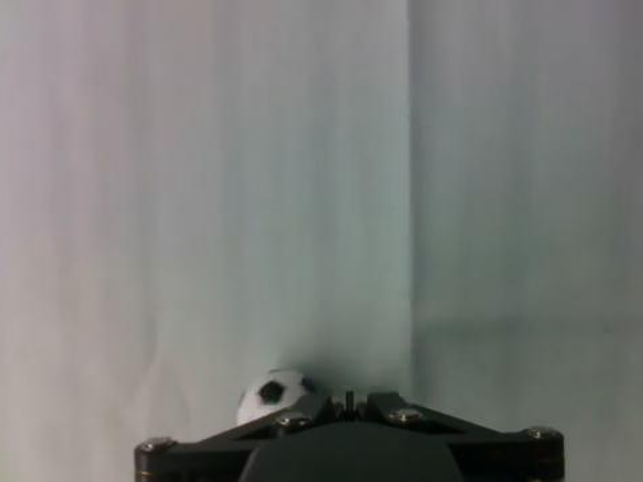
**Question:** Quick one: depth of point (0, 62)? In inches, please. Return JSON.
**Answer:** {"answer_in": 10.7}

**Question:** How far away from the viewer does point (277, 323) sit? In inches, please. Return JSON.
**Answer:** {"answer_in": 10.5}

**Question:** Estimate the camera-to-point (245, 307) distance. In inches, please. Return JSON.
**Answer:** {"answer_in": 10.5}

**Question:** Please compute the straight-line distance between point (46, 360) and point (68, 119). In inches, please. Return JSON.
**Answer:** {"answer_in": 4.4}

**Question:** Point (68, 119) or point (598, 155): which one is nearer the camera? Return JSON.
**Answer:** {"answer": "point (598, 155)"}

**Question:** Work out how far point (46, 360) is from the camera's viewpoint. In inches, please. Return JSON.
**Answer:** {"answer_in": 11.5}

